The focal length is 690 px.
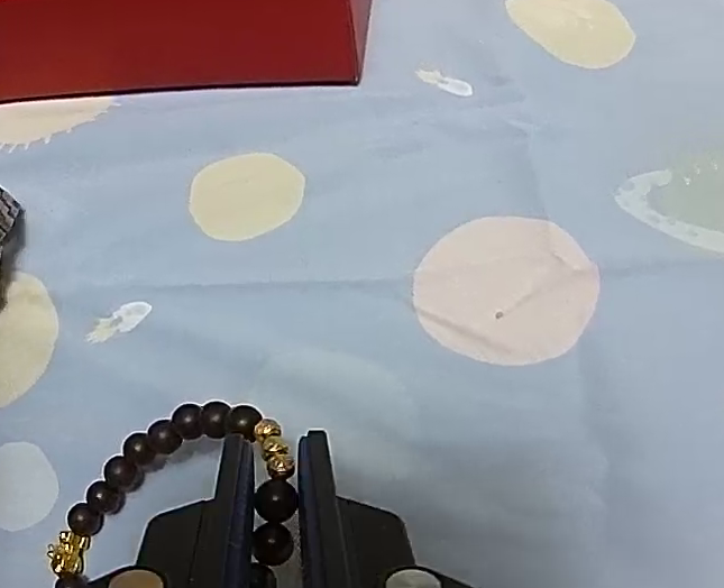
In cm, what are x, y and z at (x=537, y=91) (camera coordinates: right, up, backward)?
(5.8, 6.4, -21.2)

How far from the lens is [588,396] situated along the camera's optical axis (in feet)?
0.521

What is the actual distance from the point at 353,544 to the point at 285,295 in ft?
0.327

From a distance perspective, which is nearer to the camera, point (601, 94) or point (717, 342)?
point (717, 342)

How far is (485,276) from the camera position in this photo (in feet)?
0.585

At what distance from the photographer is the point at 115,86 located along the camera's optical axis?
22.7 cm

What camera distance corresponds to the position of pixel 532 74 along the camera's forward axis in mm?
216

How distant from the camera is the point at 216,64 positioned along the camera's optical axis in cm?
21.6

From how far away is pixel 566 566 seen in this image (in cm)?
13.8

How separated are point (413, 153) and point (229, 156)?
5.7 centimetres

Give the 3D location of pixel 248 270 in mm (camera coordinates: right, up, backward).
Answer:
(-31, 6, -186)

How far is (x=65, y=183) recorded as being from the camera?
210 mm

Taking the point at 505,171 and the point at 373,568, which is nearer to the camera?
the point at 373,568

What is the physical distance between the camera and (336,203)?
0.640 ft

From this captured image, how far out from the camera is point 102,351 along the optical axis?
176mm

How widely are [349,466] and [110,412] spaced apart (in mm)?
63

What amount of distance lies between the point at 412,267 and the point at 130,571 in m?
0.121

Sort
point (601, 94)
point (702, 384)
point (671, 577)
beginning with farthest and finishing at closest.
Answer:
point (601, 94)
point (702, 384)
point (671, 577)

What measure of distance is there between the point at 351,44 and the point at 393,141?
0.034 meters

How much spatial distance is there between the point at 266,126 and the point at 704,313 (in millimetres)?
142

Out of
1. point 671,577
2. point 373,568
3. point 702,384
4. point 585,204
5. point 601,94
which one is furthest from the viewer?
point 601,94

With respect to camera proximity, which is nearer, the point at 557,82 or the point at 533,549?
the point at 533,549

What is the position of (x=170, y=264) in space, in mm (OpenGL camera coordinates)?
(-54, 8, -190)
